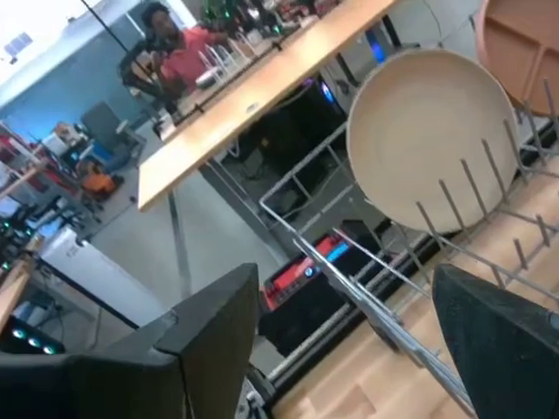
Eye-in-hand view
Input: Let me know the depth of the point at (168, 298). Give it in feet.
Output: 8.6 ft
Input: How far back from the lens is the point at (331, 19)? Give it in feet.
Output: 6.9 ft
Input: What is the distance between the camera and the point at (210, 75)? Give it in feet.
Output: 8.2 ft
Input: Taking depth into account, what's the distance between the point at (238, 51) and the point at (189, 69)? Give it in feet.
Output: 1.4 ft
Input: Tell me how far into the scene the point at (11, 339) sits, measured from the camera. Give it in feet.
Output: 8.6 ft
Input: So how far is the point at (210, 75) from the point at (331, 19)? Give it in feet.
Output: 2.8 ft
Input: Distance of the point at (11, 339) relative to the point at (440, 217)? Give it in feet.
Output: 10.0 ft
